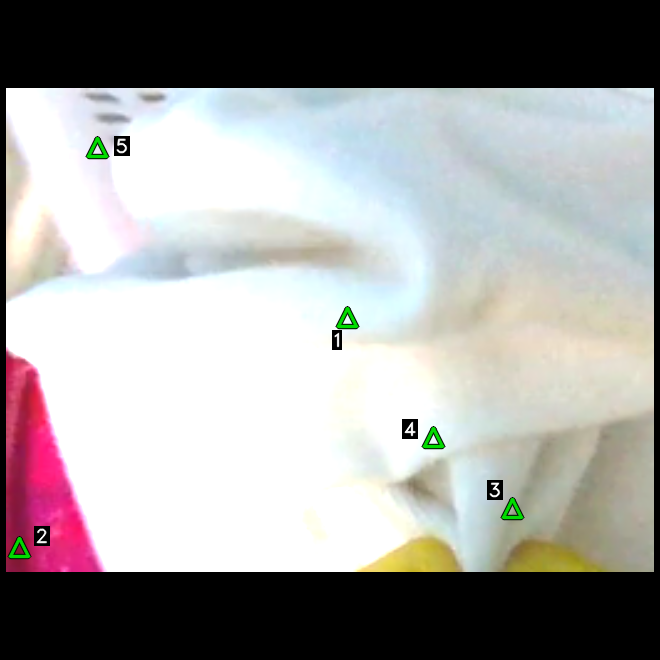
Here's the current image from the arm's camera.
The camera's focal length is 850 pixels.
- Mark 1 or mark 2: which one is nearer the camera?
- mark 1
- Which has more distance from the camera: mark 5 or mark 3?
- mark 5
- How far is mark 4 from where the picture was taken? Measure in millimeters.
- 93 mm
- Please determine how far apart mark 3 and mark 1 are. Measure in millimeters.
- 27 mm
